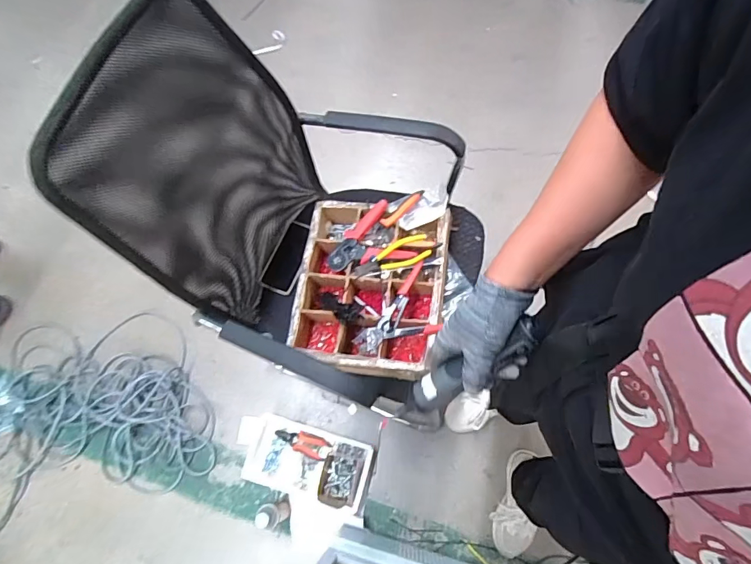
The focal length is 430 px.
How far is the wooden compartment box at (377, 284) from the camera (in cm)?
85.3
